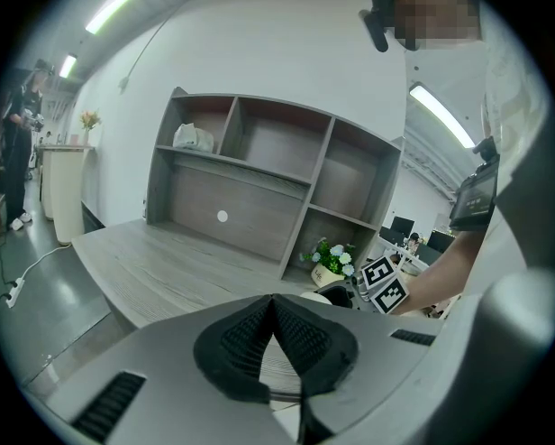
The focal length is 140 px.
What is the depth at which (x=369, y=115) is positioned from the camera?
42.2 centimetres

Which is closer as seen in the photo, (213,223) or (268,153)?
(268,153)

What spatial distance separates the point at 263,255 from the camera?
0.59 meters

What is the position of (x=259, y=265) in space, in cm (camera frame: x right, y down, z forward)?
(-6.8, 16.8, 50.9)

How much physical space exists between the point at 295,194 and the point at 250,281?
0.35 metres

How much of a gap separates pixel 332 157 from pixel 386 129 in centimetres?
30.4

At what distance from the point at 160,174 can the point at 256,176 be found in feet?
1.44

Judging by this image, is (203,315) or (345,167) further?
(345,167)

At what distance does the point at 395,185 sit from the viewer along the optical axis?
358mm

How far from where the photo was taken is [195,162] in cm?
51.8

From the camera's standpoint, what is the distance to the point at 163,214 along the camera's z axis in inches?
21.94

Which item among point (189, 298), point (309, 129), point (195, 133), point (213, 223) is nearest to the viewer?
point (189, 298)

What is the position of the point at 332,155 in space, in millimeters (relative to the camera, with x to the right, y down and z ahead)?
(215, -259, 475)

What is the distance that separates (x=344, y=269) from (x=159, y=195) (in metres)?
0.82

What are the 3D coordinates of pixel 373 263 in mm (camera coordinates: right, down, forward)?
(200, 85, 243)

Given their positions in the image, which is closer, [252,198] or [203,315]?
[203,315]

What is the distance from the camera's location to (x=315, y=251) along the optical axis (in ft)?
1.68

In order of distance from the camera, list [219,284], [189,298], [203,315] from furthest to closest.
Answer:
1. [219,284]
2. [189,298]
3. [203,315]

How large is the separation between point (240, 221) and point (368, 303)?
51.7 centimetres

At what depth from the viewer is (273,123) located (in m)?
0.47

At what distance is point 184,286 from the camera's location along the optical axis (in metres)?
0.30

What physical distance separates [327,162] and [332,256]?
0.36 m

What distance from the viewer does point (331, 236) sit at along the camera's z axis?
54.9 cm
